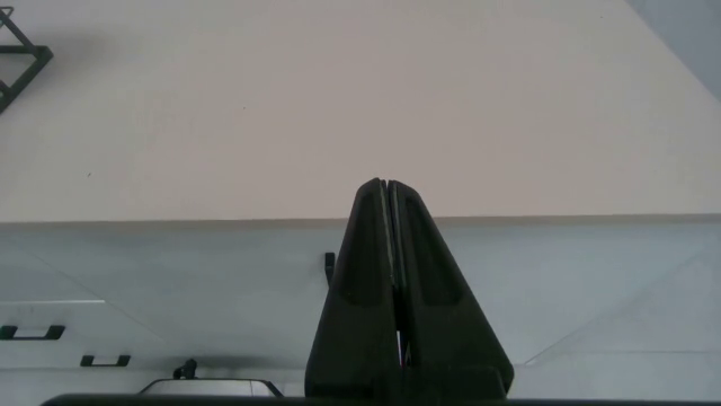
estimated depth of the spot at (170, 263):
425 mm.
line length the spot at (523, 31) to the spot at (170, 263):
558 mm.
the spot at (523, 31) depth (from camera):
516 mm.
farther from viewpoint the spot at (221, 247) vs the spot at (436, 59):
The spot at (436, 59).
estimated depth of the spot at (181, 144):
389 mm.
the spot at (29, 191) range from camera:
353 mm.
